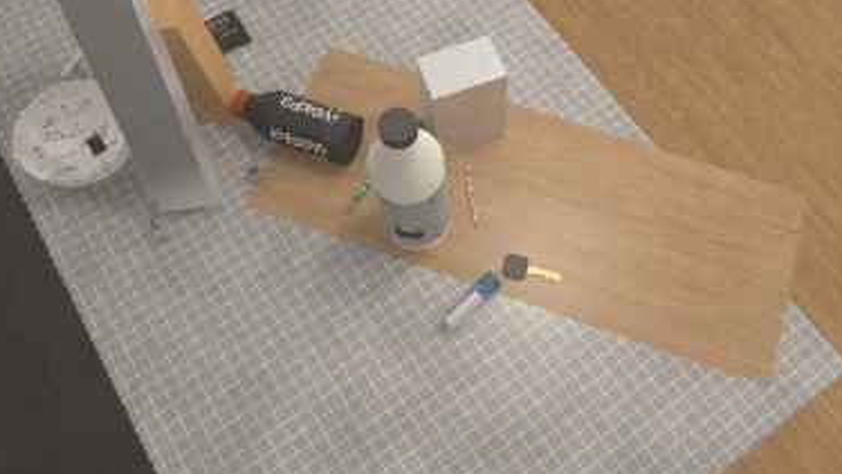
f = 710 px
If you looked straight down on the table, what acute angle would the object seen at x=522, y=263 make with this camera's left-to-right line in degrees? 17
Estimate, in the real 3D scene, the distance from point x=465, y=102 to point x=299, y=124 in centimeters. 17.0
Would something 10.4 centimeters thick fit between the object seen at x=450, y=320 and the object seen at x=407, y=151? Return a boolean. False
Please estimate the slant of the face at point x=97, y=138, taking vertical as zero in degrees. 89
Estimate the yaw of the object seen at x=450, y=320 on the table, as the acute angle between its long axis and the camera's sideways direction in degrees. 42
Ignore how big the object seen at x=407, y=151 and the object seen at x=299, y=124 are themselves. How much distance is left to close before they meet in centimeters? 6.0
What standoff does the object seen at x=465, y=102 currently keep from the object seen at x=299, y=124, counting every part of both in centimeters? 6.1
